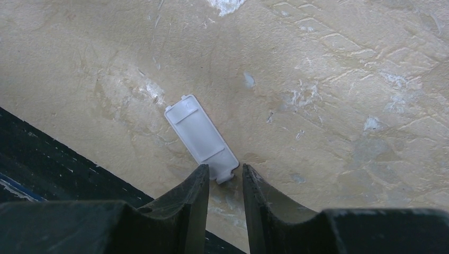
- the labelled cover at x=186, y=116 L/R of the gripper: left
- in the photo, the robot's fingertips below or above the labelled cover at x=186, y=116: below
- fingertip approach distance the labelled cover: 3 centimetres
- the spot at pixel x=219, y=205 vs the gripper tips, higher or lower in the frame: lower
